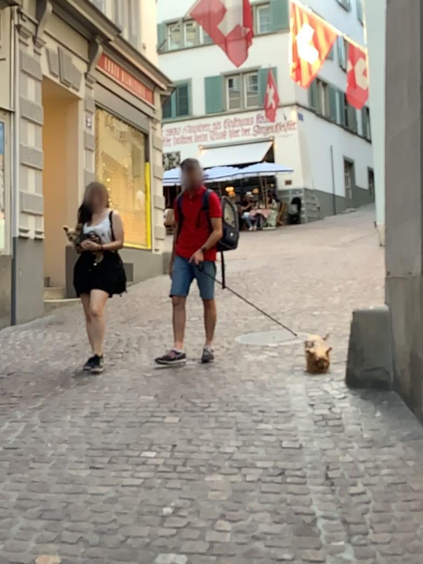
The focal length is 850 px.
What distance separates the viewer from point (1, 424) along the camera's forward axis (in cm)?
488

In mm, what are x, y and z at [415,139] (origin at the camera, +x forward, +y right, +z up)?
(4885, 1177, 824)

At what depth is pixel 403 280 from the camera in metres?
4.99

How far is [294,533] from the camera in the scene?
3.36 meters

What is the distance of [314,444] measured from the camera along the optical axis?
4447 millimetres

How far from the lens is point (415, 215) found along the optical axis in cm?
485

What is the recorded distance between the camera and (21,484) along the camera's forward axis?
3904 mm

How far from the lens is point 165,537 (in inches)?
131

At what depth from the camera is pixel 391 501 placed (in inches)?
144

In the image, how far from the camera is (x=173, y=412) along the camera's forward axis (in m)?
5.11
